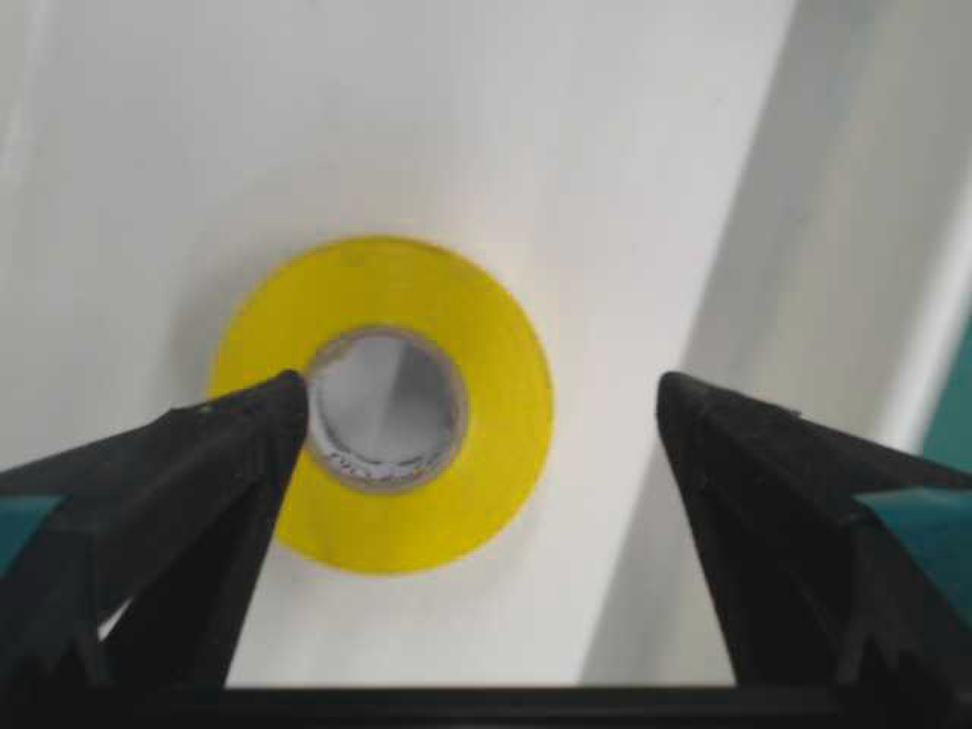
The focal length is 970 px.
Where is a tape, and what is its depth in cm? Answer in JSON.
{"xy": [494, 412], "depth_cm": 20.8}
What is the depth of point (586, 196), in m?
0.22
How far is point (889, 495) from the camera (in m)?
0.10
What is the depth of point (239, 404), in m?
0.14
